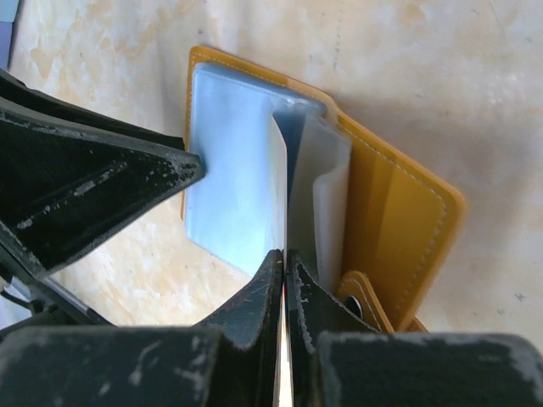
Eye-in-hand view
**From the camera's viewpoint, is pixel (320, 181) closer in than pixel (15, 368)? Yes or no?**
No

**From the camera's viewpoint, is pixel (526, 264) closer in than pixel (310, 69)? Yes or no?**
Yes

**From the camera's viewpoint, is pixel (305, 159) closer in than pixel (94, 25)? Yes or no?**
Yes

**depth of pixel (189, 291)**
~10.1 inches

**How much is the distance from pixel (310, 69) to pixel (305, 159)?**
~1.5 inches

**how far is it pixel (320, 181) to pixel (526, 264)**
~2.9 inches

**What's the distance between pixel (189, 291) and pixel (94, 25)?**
~7.3 inches

